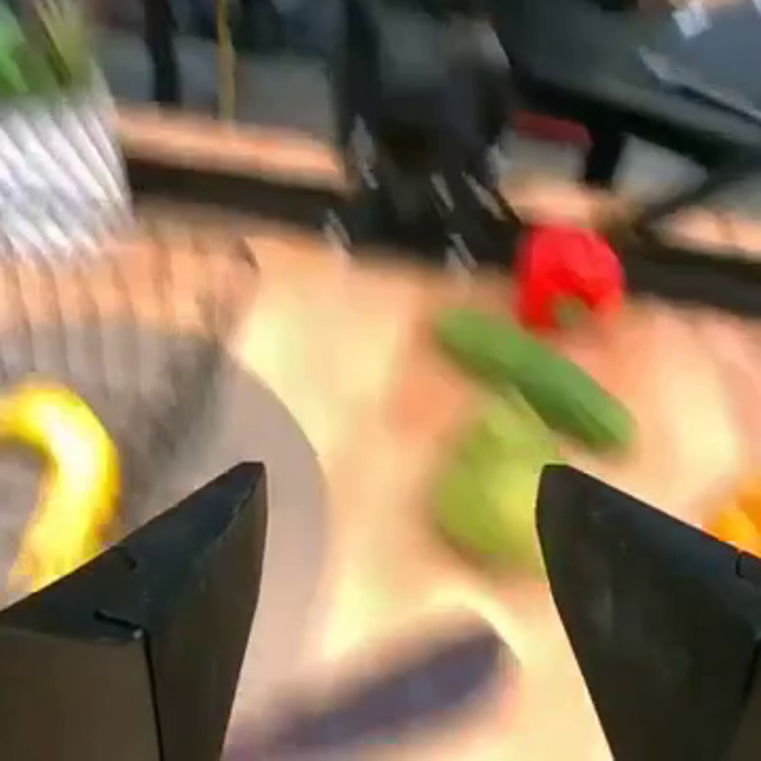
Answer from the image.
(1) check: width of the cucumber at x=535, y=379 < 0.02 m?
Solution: no
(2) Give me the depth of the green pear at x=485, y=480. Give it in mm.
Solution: Looks like 354 mm.
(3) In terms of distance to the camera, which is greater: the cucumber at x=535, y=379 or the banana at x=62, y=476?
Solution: I'd go with the cucumber.
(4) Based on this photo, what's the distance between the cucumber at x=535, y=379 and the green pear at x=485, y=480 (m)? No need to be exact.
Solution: They're about 0.12 m apart.
